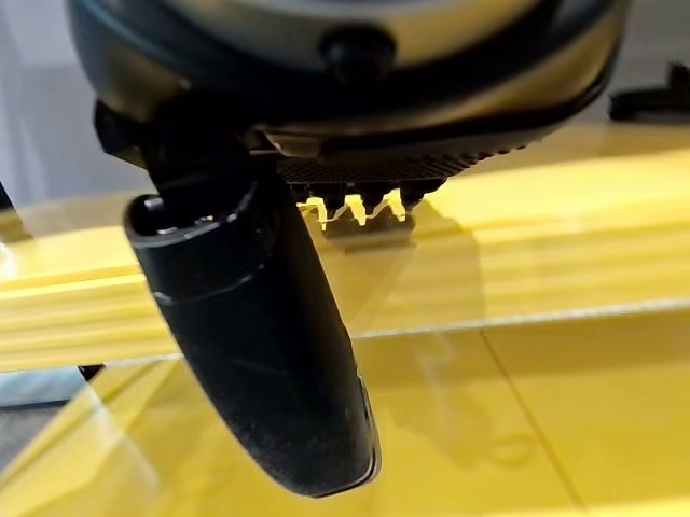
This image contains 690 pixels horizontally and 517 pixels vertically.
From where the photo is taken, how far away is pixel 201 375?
0.233ft

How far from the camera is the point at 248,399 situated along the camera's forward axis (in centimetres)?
7.3

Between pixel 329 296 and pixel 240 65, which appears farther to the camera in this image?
pixel 329 296

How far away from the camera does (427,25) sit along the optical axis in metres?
0.04

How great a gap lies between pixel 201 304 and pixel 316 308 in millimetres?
24

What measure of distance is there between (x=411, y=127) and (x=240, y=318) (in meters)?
0.05

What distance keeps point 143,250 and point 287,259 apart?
25 millimetres

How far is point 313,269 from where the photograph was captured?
7.4 centimetres

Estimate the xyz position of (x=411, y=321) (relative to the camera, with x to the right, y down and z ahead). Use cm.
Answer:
(3.5, 2.7, 16.5)

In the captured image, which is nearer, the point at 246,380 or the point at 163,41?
the point at 163,41

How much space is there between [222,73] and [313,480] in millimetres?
99

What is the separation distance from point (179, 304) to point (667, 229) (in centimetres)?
19.3

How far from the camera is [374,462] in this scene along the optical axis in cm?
10.3

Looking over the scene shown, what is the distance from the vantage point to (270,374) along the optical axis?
7.0 centimetres

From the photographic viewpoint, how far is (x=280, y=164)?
6.7cm

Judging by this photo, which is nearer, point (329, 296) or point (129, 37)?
point (129, 37)

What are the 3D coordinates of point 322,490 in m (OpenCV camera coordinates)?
(-0.006, 0.065, 0.094)

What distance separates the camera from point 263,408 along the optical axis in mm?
75

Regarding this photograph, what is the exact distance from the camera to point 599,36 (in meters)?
0.05

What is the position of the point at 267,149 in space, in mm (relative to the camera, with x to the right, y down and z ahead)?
(-14, -22, 61)
